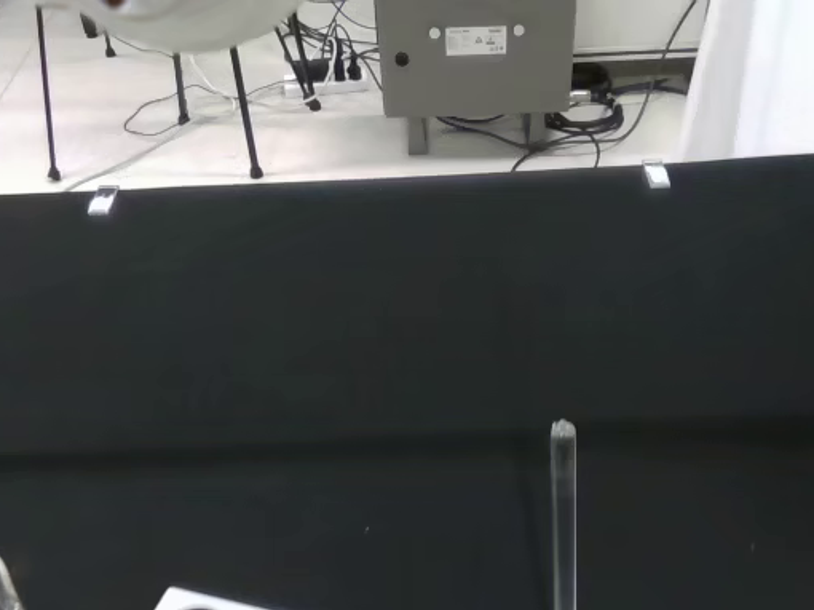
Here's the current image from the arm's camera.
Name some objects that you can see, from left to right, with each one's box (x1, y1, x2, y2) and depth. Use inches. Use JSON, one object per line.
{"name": "white power strip", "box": [284, 73, 369, 99], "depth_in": 105.8}
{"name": "black power adapter", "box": [292, 59, 330, 83], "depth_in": 105.5}
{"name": "gray metal control box", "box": [375, 0, 576, 118], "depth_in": 88.3}

